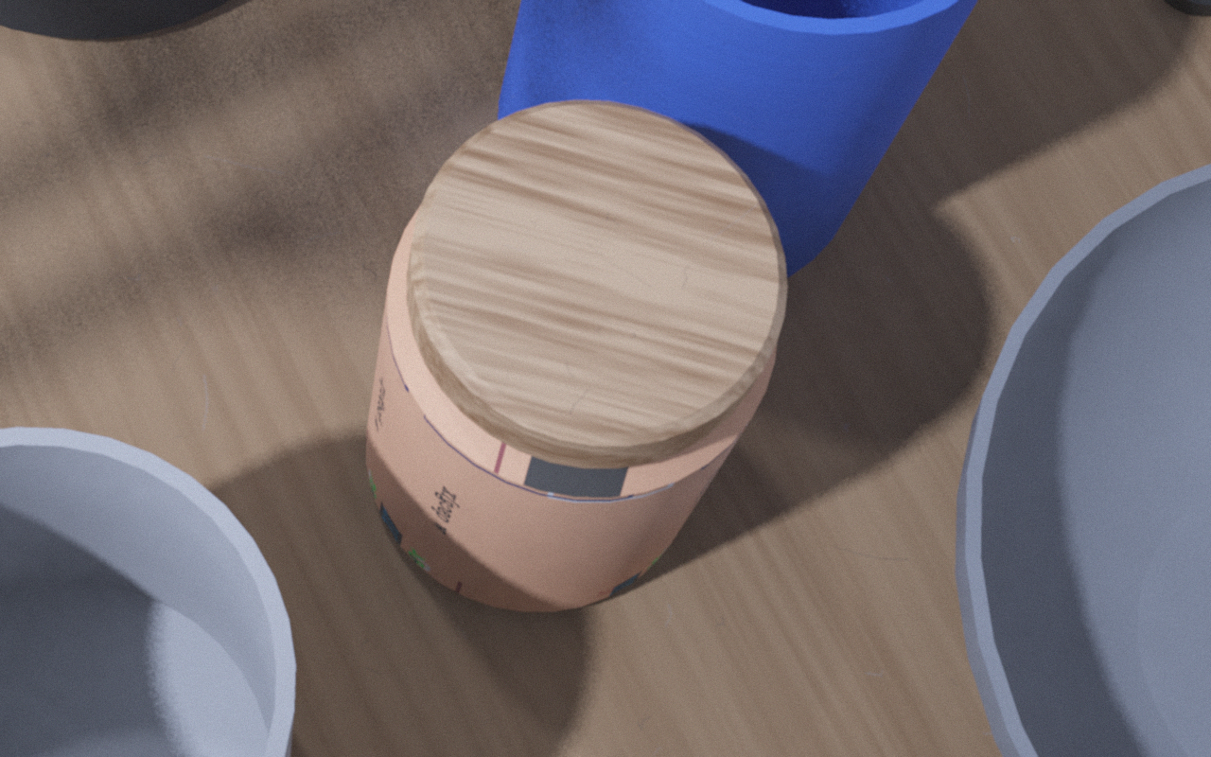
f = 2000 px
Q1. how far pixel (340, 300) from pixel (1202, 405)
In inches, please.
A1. ~7.6 in

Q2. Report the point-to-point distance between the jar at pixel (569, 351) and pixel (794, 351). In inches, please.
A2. ~5.0 in

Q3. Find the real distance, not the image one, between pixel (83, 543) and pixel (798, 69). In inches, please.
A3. ~6.2 in

